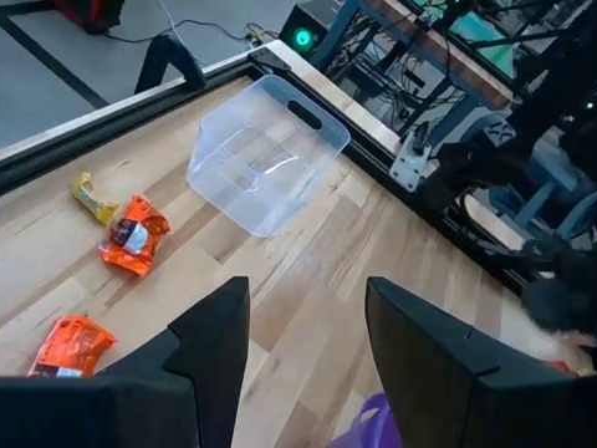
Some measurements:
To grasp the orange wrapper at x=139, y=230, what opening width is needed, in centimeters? About 4.2 centimeters.
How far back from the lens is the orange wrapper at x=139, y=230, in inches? Roughly 14.3 inches.
